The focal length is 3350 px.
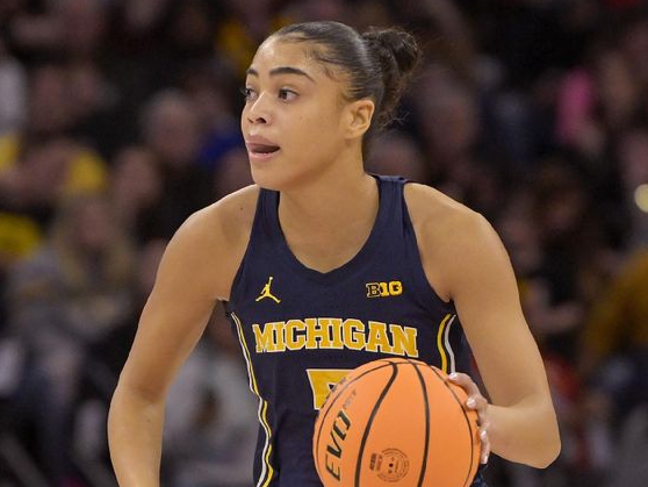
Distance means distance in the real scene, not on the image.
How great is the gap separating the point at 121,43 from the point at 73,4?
2.47 feet

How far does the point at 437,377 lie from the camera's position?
286 inches

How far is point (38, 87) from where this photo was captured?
1895 cm

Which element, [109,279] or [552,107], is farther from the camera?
[552,107]

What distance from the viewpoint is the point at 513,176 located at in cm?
1880

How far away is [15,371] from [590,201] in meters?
3.92

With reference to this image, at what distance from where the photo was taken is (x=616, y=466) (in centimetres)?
1550

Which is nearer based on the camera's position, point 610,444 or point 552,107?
point 610,444

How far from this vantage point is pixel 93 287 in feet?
55.0

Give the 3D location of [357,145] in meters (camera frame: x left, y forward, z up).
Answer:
(-0.08, 8.44, 0.25)

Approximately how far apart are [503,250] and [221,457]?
760 centimetres

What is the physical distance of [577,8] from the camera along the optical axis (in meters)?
22.4

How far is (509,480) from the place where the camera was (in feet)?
53.1

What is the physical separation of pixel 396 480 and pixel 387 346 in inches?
35.8

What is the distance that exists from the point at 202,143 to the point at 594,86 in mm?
3223

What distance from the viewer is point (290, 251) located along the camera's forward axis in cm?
835

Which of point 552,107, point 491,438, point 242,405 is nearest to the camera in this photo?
point 491,438

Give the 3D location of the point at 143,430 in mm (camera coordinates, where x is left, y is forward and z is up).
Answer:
(460, 8541, -476)

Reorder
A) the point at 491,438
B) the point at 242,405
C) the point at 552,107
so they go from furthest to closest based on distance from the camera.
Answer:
the point at 552,107, the point at 242,405, the point at 491,438

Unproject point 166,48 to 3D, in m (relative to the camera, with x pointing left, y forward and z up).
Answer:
(0.97, 20.65, 1.20)

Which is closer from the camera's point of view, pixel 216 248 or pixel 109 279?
pixel 216 248

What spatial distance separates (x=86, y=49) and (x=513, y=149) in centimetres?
266

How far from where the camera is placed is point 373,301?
8101 mm
